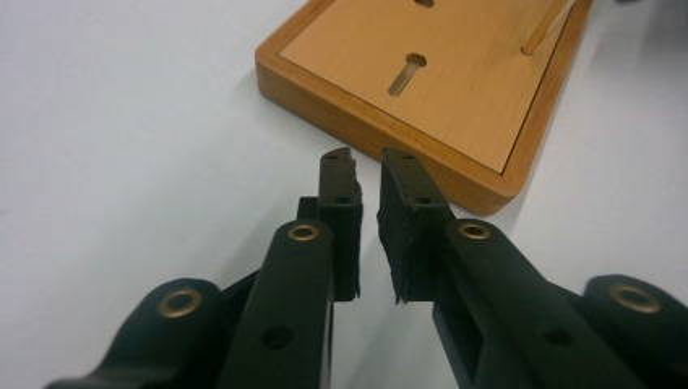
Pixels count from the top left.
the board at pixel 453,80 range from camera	160 millimeters
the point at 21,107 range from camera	149 millimeters
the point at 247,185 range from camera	144 millimeters
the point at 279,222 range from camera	138 millimeters
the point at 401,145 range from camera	142 millimeters
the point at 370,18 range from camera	172 millimeters
